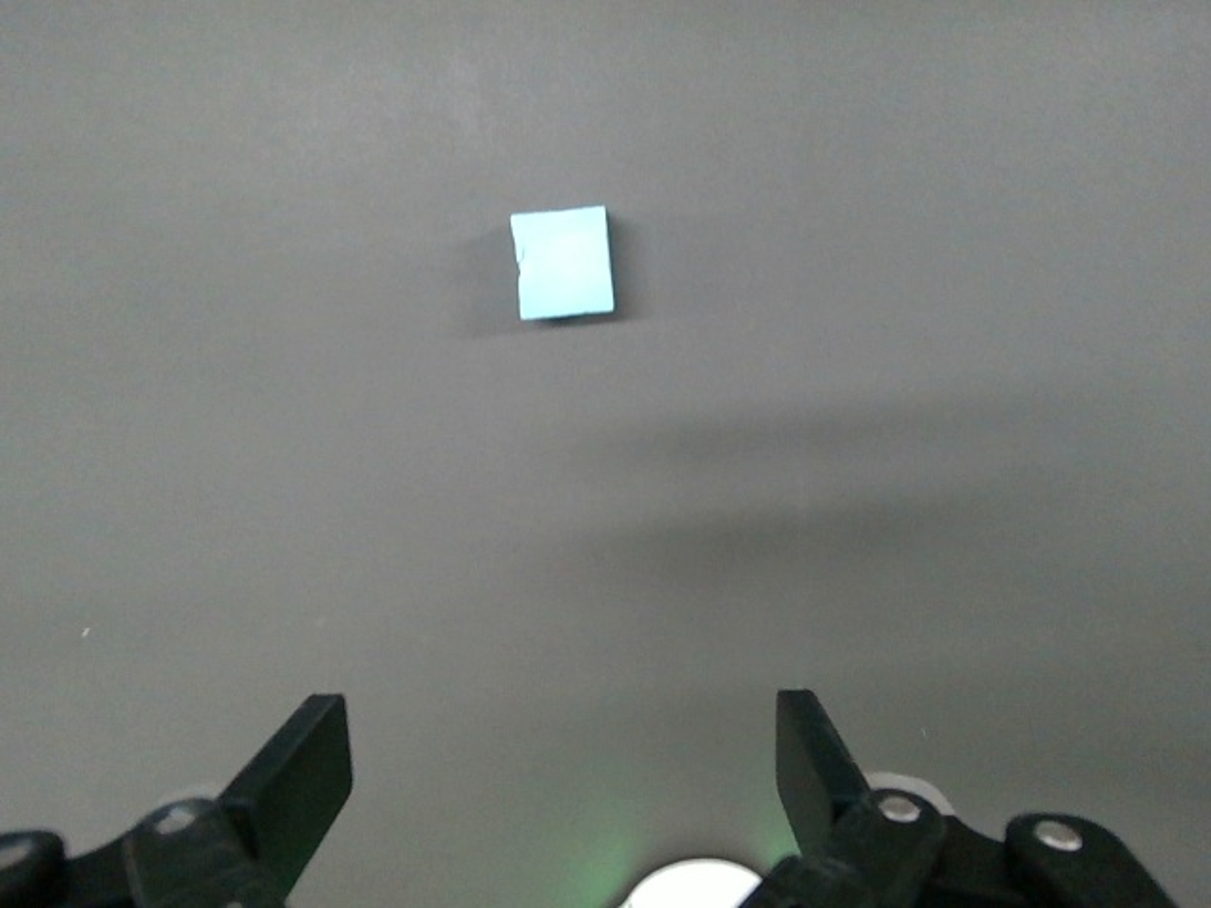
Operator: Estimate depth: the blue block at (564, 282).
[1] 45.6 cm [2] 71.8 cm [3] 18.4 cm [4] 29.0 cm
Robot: [1]
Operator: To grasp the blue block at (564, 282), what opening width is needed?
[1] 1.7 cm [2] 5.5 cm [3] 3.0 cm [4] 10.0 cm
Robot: [2]
